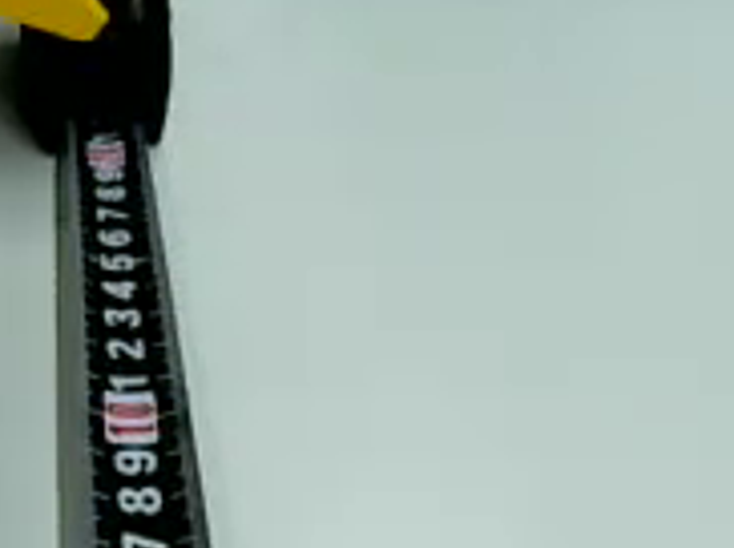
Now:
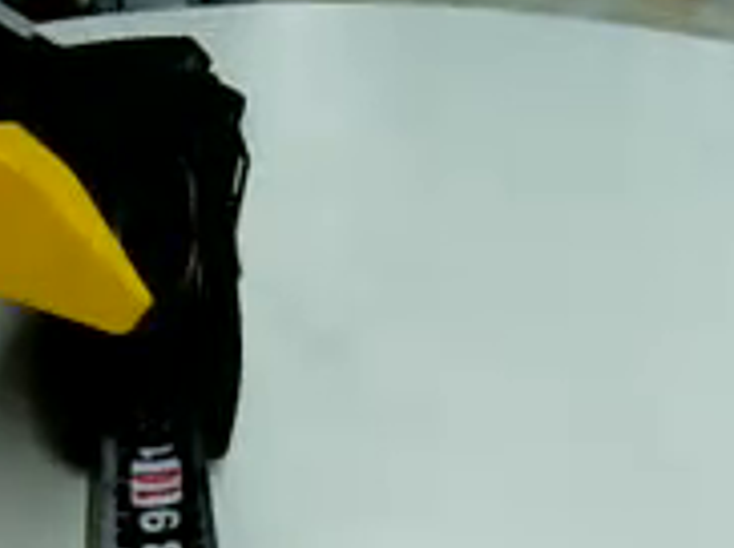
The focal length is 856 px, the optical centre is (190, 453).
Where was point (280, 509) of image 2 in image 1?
[202, 181]
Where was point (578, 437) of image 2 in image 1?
[444, 148]
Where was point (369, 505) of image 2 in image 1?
[272, 180]
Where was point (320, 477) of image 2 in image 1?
[234, 163]
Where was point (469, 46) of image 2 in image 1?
out of view
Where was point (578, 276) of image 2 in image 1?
[457, 49]
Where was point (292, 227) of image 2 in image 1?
[217, 10]
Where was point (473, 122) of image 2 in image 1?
out of view
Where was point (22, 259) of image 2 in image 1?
out of view
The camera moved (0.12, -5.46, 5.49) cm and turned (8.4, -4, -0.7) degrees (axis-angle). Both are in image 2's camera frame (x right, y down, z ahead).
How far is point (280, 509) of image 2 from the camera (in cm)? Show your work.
Same point in image 1: (202, 181)
Lens distortion: too large to triangulate
Depth by eye ≈ 18.8 cm
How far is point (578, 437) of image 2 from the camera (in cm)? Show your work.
Same point in image 1: (444, 148)
Lens distortion: too large to triangulate
Depth by eye ≈ 20.1 cm
